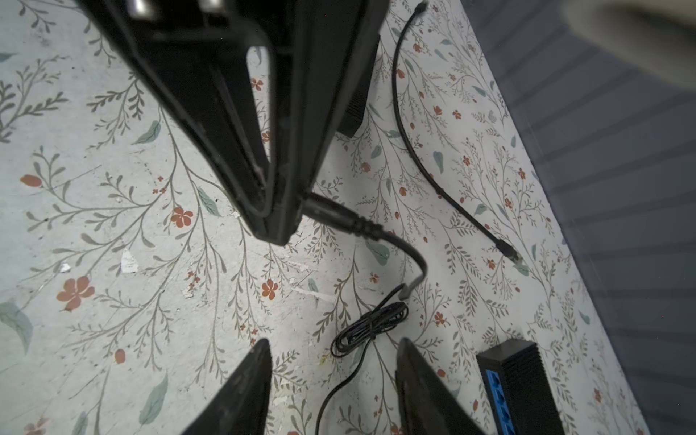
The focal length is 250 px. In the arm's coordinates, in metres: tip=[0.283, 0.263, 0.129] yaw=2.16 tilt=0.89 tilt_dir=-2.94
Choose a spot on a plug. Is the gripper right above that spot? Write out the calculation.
Plug: pixel (331, 215)
Spot straight below the gripper: (269, 327)
Offset right in the image ≈ -0.013 m (measured in the arm's xy plane; from this camera angle, the point appears right of the landing spot)
Offset up in the image ≈ 0.041 m
Image right, in the arm's axes = (cos(yaw), sin(yaw)) = (cos(2.16), sin(2.16)) = (-0.556, 0.831)
Image up, in the arm's axes = (-sin(yaw), cos(yaw)) = (-0.831, -0.556)
Move = offset right × image right + offset up × image up = -0.013 × (-0.556, 0.831) + 0.041 × (-0.831, -0.556) = (-0.027, -0.034) m
New position = tip + move = (0.283, 0.263) + (-0.027, -0.034) = (0.256, 0.229) m
Length of the move = √((-0.027)² + (-0.034)²) = 0.043 m
Lined up (within 0.02 m)? 0.043 ≥ 0.02, so no
